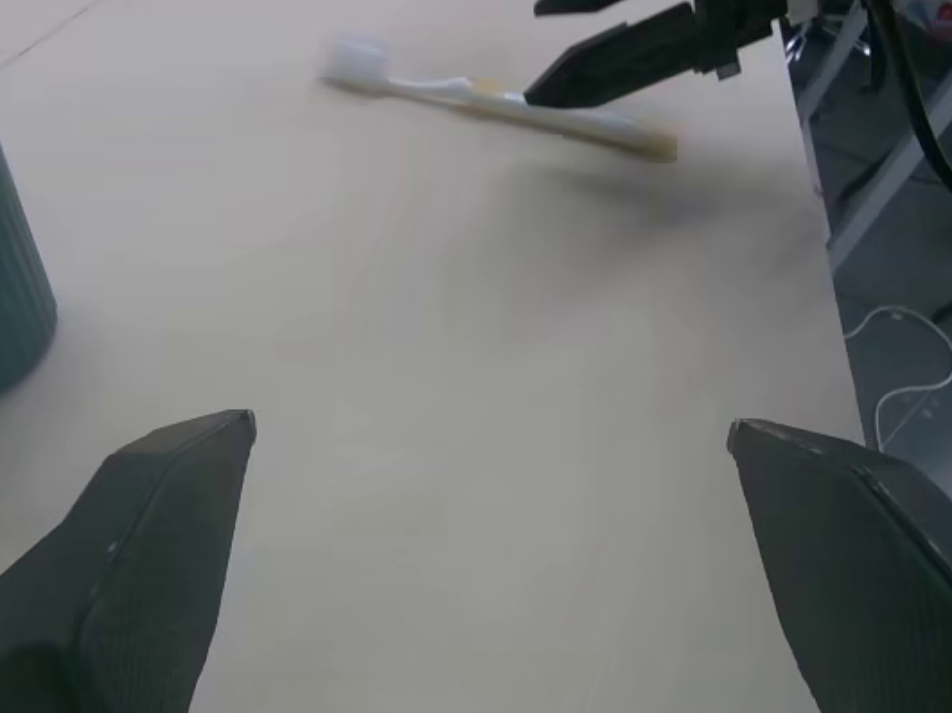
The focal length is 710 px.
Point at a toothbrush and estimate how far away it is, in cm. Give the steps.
Location: (358, 60)
Edges: (329, 55), (676, 157)
Apparent size = √((676 − 329)² + (157 − 55)²) = 362 px
True size ≈ 17.7 cm
Depth = focal length × true size ÷ apparent size = 710 × 17.7 ÷ 362 = 34.7 cm
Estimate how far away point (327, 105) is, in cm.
33.2
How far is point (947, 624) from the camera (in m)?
0.061
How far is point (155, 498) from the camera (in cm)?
6.8
